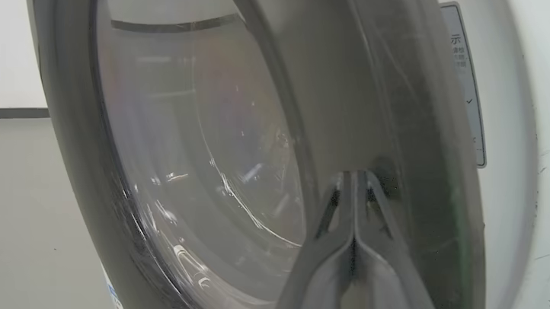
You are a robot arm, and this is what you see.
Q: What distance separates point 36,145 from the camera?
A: 138.1 cm.
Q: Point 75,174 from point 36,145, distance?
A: 114.6 cm.
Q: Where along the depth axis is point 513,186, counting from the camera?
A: 16.0 cm.
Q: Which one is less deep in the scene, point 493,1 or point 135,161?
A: Point 493,1.
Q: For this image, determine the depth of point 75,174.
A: 40.4 cm.
